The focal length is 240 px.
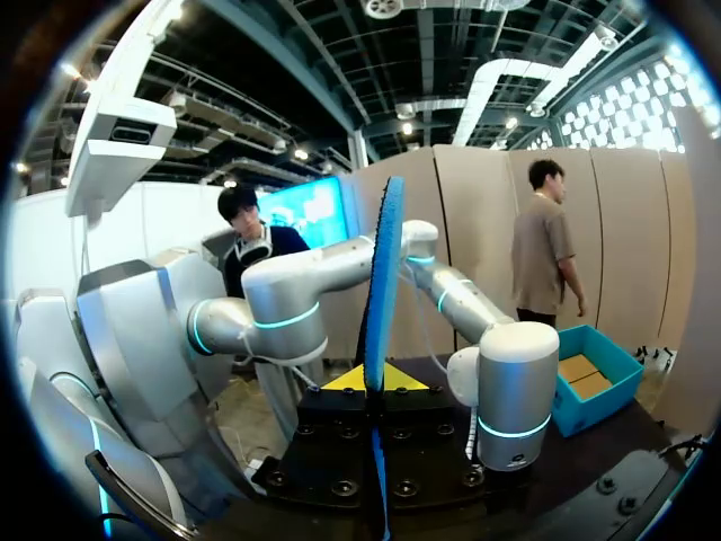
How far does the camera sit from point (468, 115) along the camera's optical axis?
413.1cm

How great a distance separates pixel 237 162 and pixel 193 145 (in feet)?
4.154

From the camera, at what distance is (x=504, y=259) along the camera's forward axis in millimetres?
1692

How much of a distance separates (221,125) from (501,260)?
5.233 m

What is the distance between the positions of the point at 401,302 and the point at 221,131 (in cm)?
506.8

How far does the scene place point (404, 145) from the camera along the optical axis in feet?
20.595

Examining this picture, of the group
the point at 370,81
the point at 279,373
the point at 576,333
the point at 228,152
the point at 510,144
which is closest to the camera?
the point at 576,333

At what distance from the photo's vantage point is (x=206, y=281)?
1.494ft

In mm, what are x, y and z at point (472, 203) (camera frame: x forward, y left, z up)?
(1561, -699, 535)

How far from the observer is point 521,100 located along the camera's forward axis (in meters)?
3.735

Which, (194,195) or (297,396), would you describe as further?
(194,195)

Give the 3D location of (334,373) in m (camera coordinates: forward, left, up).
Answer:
(2.247, 0.425, -0.975)

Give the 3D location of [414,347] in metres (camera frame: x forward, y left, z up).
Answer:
(1.922, -0.321, -0.591)

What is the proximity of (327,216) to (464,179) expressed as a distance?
3.594 ft

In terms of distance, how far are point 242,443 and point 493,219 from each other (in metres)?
2.638

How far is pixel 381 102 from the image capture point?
4.455 metres

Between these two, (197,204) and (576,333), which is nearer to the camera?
(576,333)

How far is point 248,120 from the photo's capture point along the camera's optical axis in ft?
11.638

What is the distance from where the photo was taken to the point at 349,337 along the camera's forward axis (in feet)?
7.300

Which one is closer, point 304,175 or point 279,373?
point 279,373

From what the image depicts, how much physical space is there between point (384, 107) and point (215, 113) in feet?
12.537

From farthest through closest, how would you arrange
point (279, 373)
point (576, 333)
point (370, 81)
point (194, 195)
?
point (370, 81) > point (194, 195) > point (279, 373) > point (576, 333)

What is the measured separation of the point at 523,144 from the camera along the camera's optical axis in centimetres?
496.1
